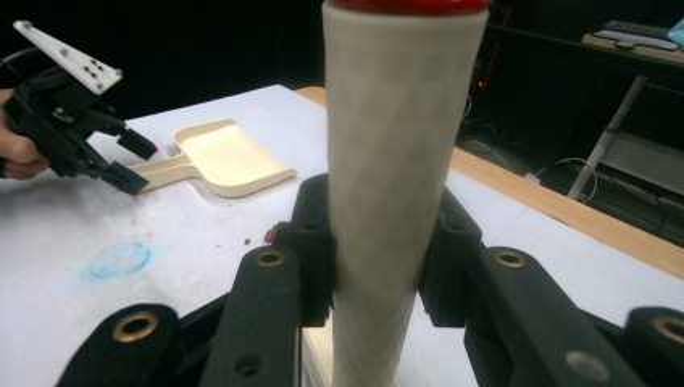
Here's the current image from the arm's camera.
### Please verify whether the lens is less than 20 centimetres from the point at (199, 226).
Nope

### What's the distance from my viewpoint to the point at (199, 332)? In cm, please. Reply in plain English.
The range from the camera to the point at (199, 332) is 6.6 centimetres.

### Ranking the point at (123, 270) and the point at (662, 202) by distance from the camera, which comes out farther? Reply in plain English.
Of the point at (123, 270) and the point at (662, 202), the one farther from the camera is the point at (662, 202).

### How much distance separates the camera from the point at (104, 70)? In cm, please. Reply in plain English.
From the viewpoint of this photo, the point at (104, 70) is 34.3 centimetres away.

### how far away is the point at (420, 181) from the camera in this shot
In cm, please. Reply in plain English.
The distance from the camera to the point at (420, 181) is 6.5 centimetres.

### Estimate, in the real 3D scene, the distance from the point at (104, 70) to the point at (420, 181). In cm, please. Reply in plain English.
The real-world distance between the point at (104, 70) and the point at (420, 181) is approximately 39.2 centimetres.

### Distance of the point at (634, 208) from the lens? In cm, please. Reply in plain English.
The estimated depth of the point at (634, 208) from the camera is 157.7 centimetres.

